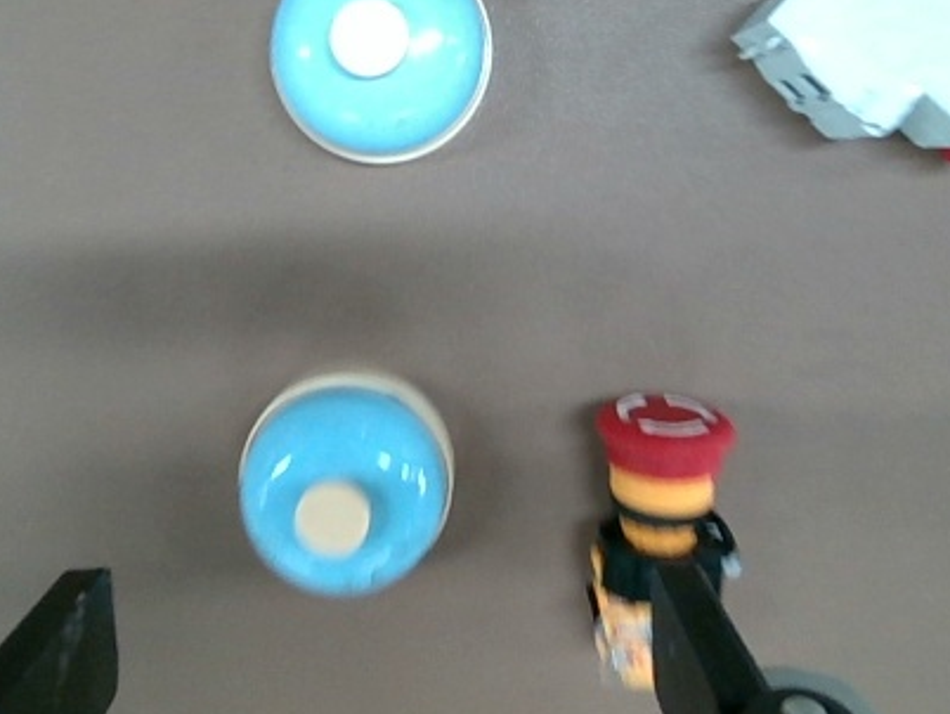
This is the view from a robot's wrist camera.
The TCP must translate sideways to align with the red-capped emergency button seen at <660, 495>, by 0.07m to the right.
